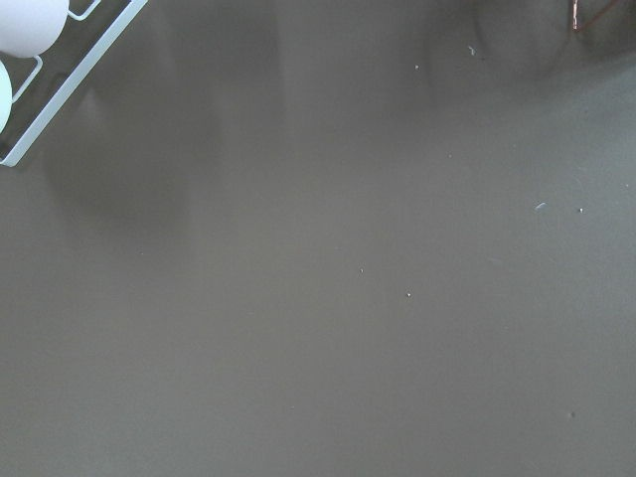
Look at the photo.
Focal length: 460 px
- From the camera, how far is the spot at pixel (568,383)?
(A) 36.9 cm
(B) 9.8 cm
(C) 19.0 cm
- A
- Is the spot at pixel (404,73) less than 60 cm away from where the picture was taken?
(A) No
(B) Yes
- B
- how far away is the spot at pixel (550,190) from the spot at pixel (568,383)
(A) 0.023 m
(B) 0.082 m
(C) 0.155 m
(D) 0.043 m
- C
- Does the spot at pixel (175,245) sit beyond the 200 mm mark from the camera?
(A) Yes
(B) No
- A
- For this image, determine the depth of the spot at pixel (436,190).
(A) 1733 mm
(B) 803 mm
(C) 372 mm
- C
